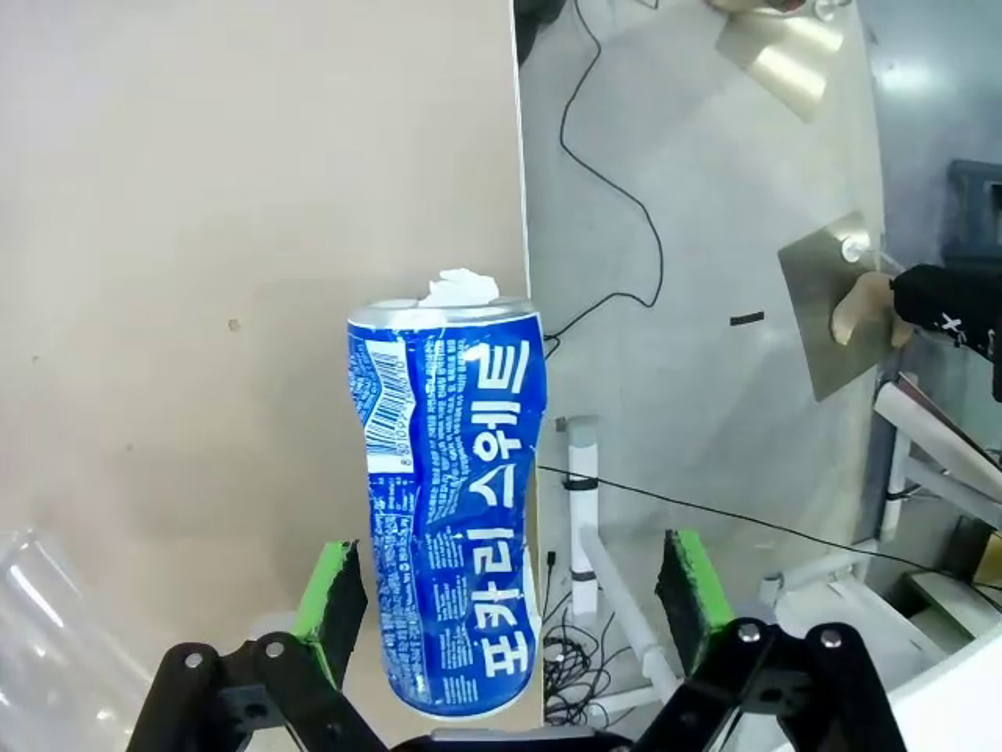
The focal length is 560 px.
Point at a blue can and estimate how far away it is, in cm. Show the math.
Pixel: (446, 535)
Endpoints: (369, 503), (528, 488)
Apparent size = √((528 - 369)² + (503 - 488)²) = 160 px
Physical size ≈ 4.4 cm
Depth = focal length × physical size / apparent size = 560 × 4.4 / 160 = 15.4 cm
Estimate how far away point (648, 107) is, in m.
0.996
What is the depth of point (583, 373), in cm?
111.4
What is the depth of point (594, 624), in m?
1.262
